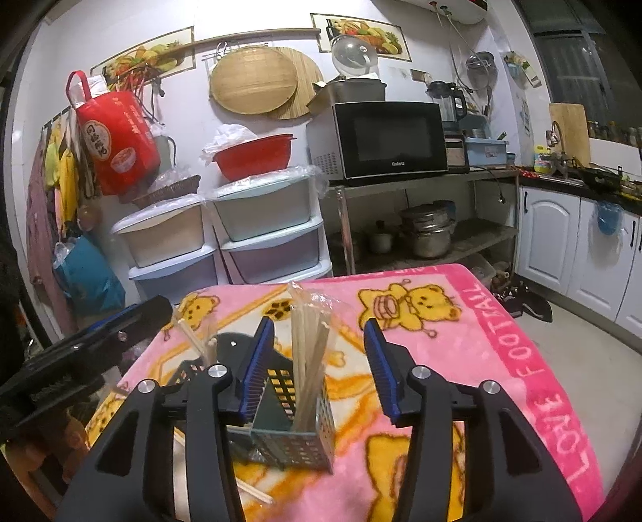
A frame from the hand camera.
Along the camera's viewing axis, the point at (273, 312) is 55 centimeters out.
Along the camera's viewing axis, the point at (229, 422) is 7 centimeters out.
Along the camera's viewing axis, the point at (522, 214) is 107 centimeters out.
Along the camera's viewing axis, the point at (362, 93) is 68 centimeters out.
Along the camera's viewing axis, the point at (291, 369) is 23 centimeters out.
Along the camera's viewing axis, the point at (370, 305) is 51 centimeters out.
